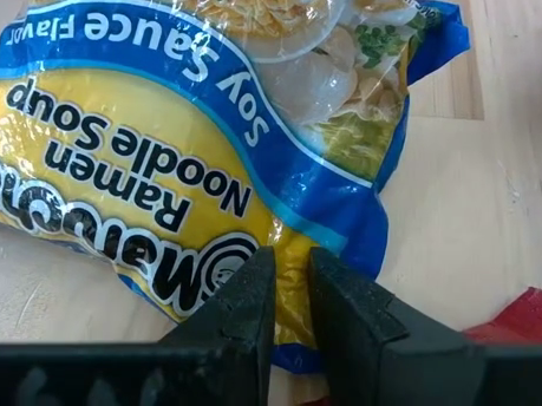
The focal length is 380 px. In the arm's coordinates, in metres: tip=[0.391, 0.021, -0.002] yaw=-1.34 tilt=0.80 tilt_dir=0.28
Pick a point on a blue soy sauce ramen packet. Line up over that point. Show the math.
Blue soy sauce ramen packet: at (195, 158)
Where the gripper would land: (292, 263)
Offset right in the picture: about -0.023 m
Offset up in the picture: about 0.017 m
Picture right, in the arm's axes = (cos(yaw), sin(yaw)) = (cos(-1.34), sin(-1.34)) = (0.229, -0.973)
Picture up, in the arm's axes = (-sin(yaw), cos(yaw)) = (0.973, 0.229)
Move = offset right * picture right + offset up * picture up = -0.023 * (0.229, -0.973) + 0.017 * (0.973, 0.229) = (0.011, 0.026) m
Goal = tip + move = (0.391, 0.021) + (0.011, 0.026) = (0.402, 0.047) m
Length of the move = sqrt(0.011^2 + 0.026^2) = 0.028 m
Lined up already (within 0.02 m)? 0.028 >= 0.02, so no
